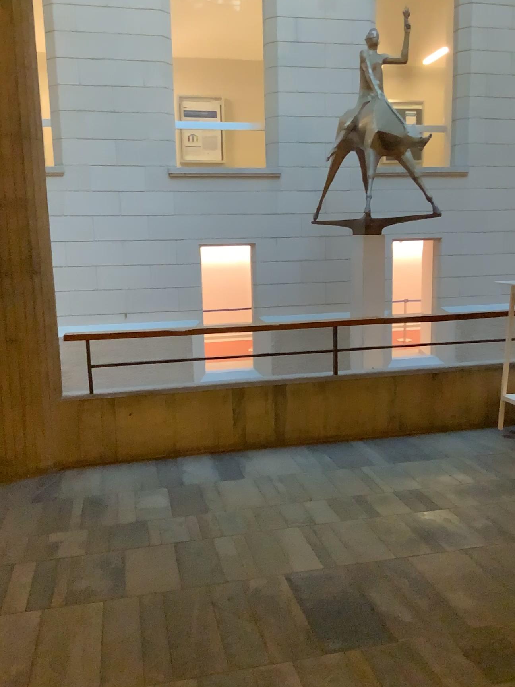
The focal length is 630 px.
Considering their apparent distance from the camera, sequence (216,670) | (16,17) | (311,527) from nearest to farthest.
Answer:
(216,670), (311,527), (16,17)

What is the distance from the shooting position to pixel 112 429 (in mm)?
4524

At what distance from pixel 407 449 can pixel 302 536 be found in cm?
160

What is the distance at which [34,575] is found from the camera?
2998 millimetres

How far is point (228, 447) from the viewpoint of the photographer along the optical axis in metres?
4.73

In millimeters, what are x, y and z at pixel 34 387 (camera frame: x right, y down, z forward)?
(-1497, 295, 4277)

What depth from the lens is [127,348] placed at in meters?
4.61

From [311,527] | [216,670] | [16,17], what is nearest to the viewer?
[216,670]

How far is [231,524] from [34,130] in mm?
2754

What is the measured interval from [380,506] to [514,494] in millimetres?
823

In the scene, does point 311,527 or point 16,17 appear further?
point 16,17

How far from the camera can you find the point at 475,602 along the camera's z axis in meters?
2.67

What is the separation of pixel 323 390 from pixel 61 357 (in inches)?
76.7

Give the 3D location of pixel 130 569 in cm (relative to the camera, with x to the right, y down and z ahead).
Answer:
(-60, 107, 302)

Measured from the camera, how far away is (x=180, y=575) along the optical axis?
9.68ft

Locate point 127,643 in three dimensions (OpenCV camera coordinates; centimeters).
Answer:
(-50, 116, 246)

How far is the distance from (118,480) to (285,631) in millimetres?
1982

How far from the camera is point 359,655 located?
235 centimetres

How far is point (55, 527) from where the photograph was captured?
349 centimetres

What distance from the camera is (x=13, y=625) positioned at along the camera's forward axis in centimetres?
259

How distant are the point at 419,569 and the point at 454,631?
0.48 meters
